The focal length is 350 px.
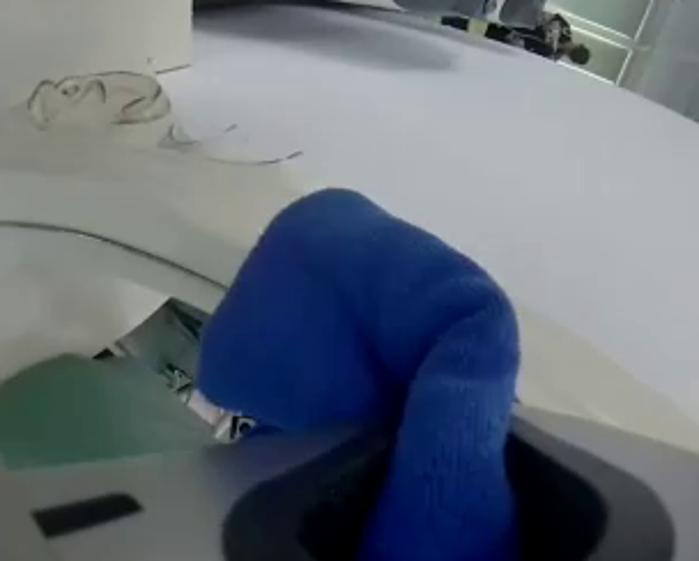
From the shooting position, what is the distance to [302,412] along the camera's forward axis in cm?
11.8

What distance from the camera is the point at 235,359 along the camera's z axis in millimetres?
123

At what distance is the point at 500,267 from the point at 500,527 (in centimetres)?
13.3

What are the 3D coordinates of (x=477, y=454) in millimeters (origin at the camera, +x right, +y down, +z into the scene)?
(28, 43, 77)

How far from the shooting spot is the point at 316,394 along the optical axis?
117mm

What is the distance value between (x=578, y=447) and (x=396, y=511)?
0.154 feet

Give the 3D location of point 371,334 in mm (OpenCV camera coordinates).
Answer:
(7, 17, 111)

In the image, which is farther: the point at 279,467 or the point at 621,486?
the point at 279,467

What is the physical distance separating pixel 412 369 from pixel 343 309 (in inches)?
1.16

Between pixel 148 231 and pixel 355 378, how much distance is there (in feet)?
0.426

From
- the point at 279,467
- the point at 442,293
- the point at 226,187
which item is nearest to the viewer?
the point at 279,467

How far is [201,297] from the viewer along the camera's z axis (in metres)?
0.180

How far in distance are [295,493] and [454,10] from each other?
701mm

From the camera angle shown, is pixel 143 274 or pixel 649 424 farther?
pixel 143 274

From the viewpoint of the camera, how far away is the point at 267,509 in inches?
2.65

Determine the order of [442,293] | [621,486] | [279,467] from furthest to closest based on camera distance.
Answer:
[442,293] → [279,467] → [621,486]

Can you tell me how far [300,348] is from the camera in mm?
119

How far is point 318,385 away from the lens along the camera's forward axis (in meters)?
0.117

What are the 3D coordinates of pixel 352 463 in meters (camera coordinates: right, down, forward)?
(-0.001, 0.044, 0.083)

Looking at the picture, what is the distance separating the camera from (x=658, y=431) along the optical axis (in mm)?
86

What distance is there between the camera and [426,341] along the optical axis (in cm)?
10.2

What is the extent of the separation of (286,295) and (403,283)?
4.0cm

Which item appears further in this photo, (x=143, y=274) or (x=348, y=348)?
(x=143, y=274)
